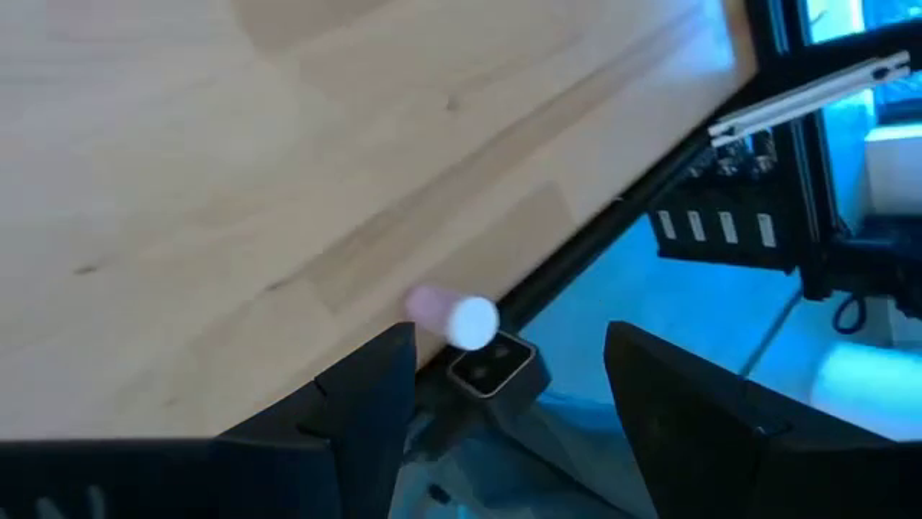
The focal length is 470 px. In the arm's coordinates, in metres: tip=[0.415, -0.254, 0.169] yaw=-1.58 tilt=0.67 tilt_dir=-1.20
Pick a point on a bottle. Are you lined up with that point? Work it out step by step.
Bottle: pixel (454, 316)
Going straight down, the gripper lands at: (298, 271)
Error right in the picture ≈ 0.055 m
Error up in the picture ≈ -0.019 m
Picture right, in the arm's axes = (cos(yaw), sin(yaw)) = (cos(-1.58), sin(-1.58)) = (-0.009, -1.000)
Picture up, in the arm's axes = (-sin(yaw), cos(yaw)) = (1.000, -0.009)
Move = error right · picture right + error up · picture up = 0.055 · (-0.009, -1.000) + (-0.019) · (1.000, -0.009) = (-0.019, -0.055) m
New position = tip + move = (0.415, -0.254) + (-0.019, -0.055) = (0.396, -0.309) m
Distance to move = √((-0.019)² + (-0.055)²) = 0.058 m
Lined up (within 0.02 m)? 0.058 ≥ 0.02, so no
